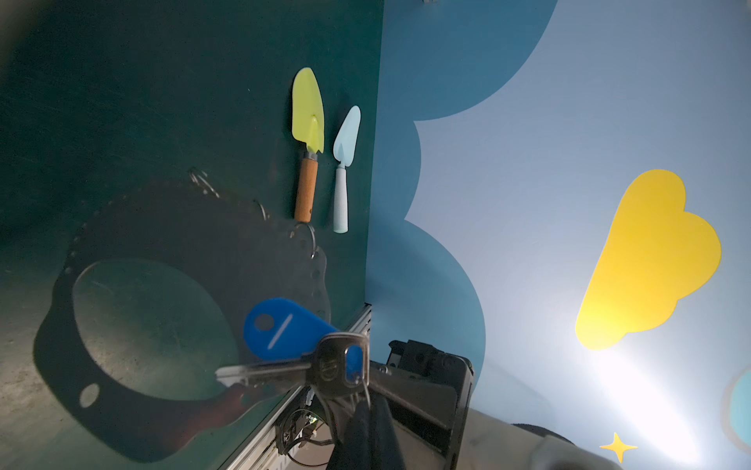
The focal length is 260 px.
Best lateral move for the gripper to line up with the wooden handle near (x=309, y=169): left.
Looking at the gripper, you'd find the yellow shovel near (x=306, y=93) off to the left in this shot.
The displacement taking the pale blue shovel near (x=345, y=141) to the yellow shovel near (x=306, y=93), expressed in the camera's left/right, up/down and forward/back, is 0.04 m left, 0.02 m up and 0.10 m back.
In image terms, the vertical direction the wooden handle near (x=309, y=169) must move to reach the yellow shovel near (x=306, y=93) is up.
